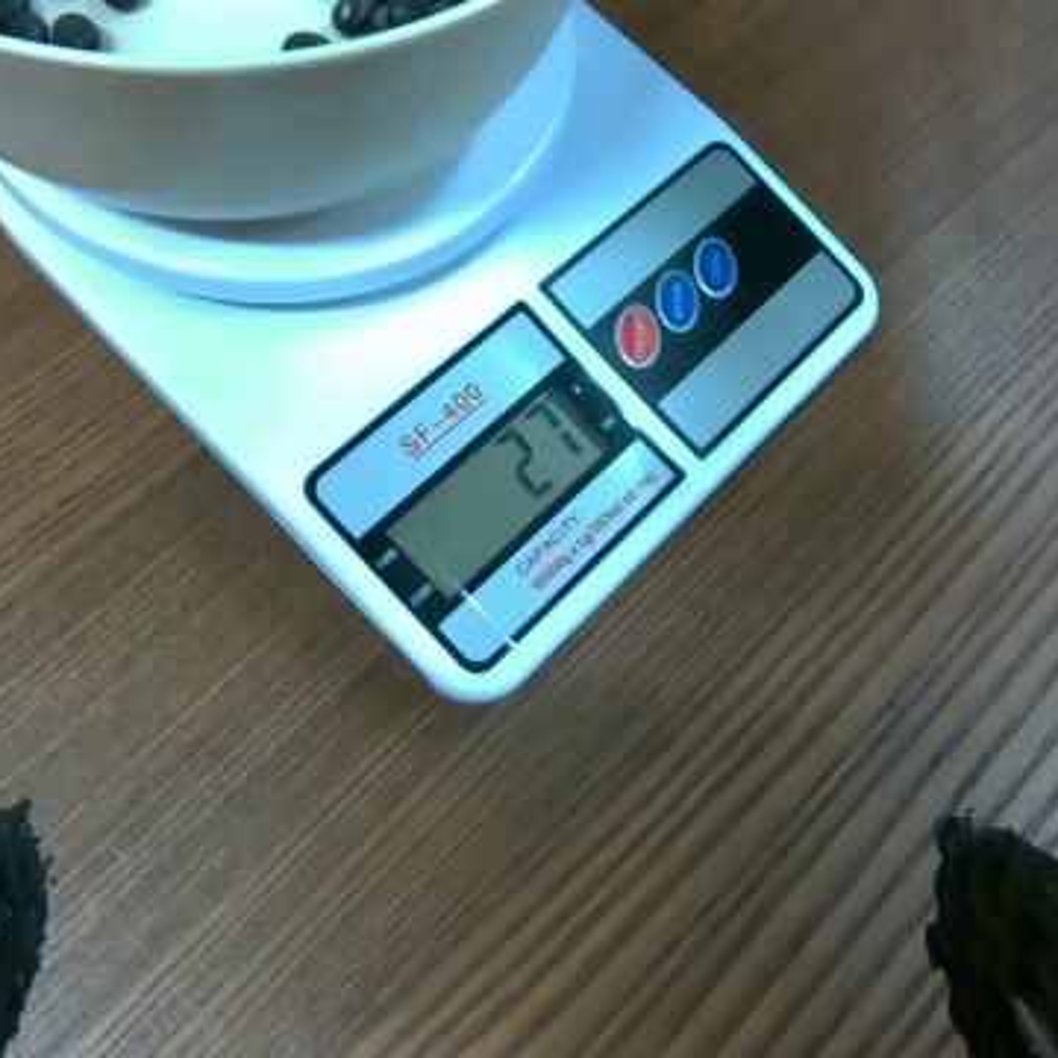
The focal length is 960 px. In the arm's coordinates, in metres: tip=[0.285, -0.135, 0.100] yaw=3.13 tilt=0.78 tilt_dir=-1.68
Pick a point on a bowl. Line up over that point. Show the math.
Bowl: at (242, 133)
Spot straight below the gripper: (449, 856)
Error right in the picture ≈ -0.039 m
Error up in the picture ≈ 0.107 m
Picture right, in the arm's axes = (cos(yaw), sin(yaw)) = (cos(3.13), sin(3.13)) = (-1.000, 0.012)
Picture up, in the arm's axes = (-sin(yaw), cos(yaw)) = (-0.012, -1.000)
Move = error right × picture right + error up × picture up = -0.039 × (-1.000, 0.012) + 0.107 × (-0.012, -1.000) = (0.038, -0.107) m
Target = tip + move = (0.285, -0.135) + (0.038, -0.107) = (0.323, -0.242) m
Distance to move = √(0.038² + (-0.107)²) = 0.114 m
Lined up before the move (within 0.02 m)? 0.114 ≥ 0.02, so no
